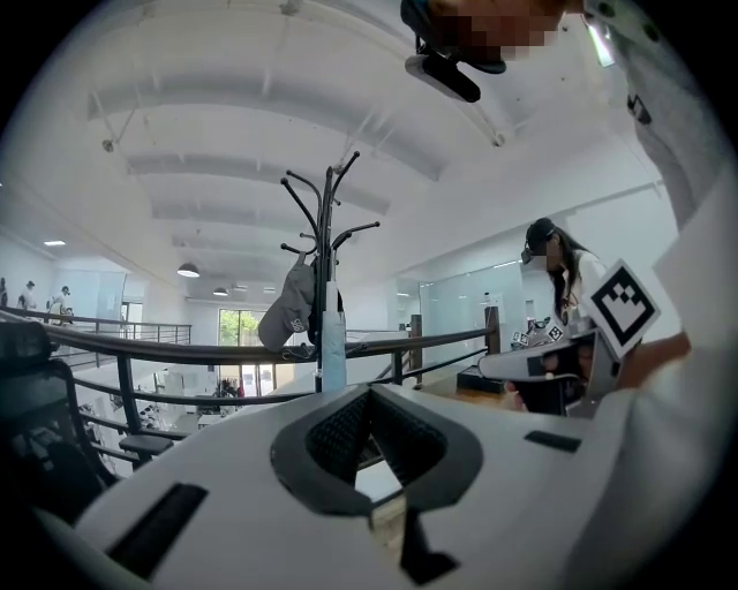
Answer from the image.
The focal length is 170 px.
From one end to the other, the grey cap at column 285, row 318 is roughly 25.6 cm.
